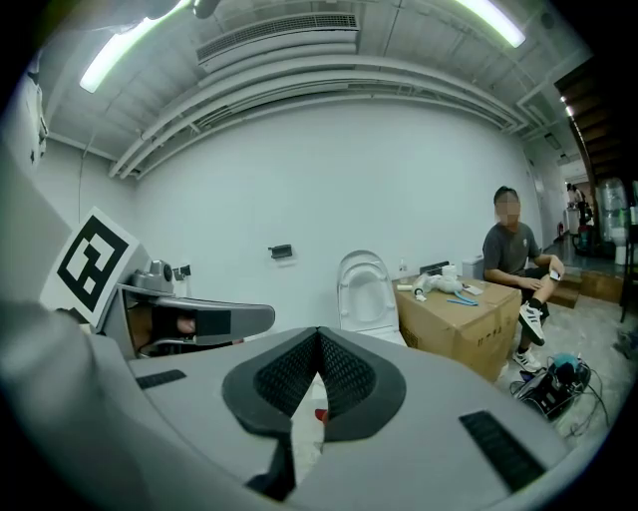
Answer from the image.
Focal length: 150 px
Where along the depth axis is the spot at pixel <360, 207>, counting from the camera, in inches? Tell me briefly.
About 47.0 inches.
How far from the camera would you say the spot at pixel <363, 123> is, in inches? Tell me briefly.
About 45.5 inches from the camera.
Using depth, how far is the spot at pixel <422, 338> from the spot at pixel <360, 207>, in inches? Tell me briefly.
Just about 40.5 inches.
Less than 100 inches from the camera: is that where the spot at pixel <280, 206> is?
yes
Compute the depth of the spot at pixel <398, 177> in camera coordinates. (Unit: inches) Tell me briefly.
About 46.1 inches from the camera.
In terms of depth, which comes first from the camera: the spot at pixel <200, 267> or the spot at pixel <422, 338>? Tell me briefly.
The spot at pixel <422, 338> is the nearer one.
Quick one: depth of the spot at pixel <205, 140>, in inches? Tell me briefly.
Around 46.8 inches.
